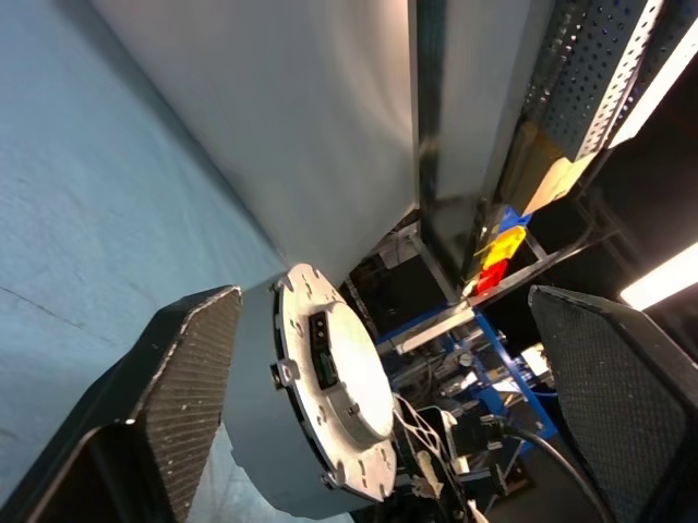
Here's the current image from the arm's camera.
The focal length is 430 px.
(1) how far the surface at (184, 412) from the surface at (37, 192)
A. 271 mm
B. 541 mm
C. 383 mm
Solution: A
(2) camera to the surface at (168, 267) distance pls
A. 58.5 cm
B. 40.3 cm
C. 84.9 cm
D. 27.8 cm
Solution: B
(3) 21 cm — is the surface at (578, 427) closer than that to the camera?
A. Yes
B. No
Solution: A
